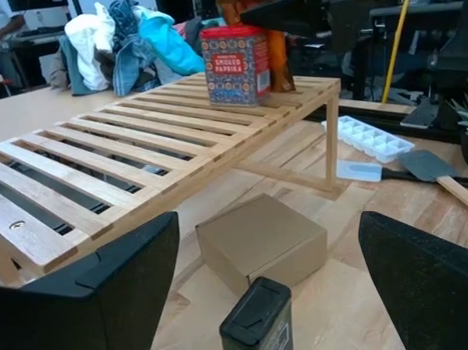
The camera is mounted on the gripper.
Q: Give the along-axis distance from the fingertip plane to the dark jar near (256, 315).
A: 8.9 centimetres.
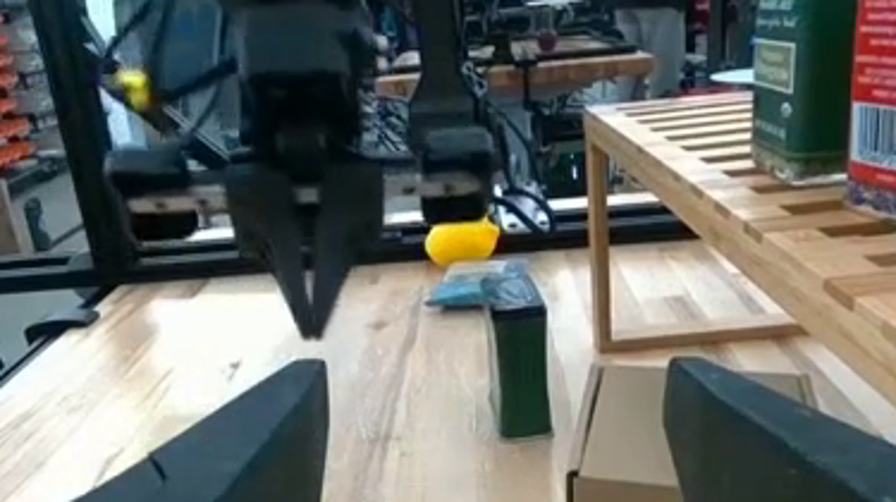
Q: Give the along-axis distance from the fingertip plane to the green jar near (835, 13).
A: 17.4 centimetres.
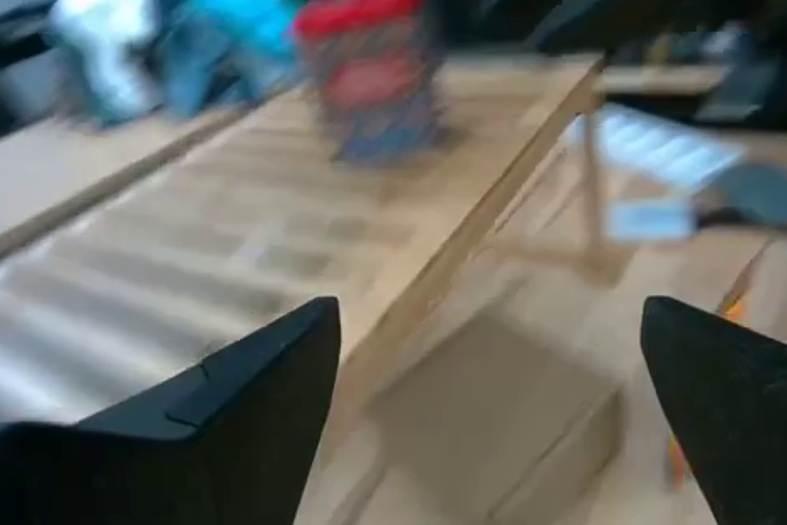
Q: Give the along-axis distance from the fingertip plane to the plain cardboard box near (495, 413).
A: 15.1 centimetres.
